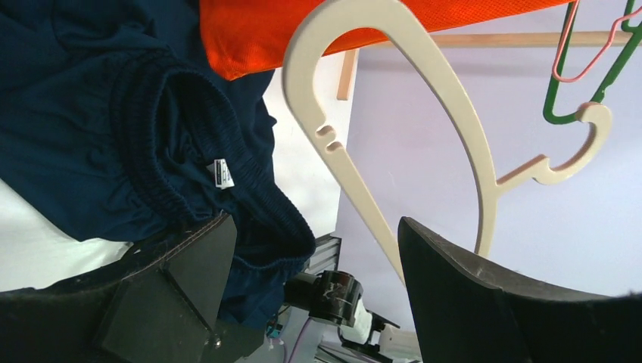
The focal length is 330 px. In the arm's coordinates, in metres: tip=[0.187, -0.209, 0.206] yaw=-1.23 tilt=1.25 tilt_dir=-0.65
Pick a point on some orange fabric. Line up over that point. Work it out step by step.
Orange fabric: at (248, 26)
Spot straight below the gripper: (55, 173)
Offset right in the picture ≈ 0.128 m
Offset up in the picture ≈ 0.099 m
Picture right, in the arm's axes = (cos(yaw), sin(yaw)) = (cos(-1.23), sin(-1.23)) = (0.334, -0.942)
Picture up, in the arm's axes = (-sin(yaw), cos(yaw)) = (0.942, 0.334)
Move = offset right · picture right + offset up · picture up = 0.128 · (0.334, -0.942) + 0.099 · (0.942, 0.334) = (0.136, -0.088) m
Target = tip + move = (0.187, -0.209) + (0.136, -0.088) = (0.323, -0.297) m
Distance to move = √(0.136² + (-0.088)²) = 0.162 m
Lined up before the move (within 0.02 m)? 0.162 ≥ 0.02, so no
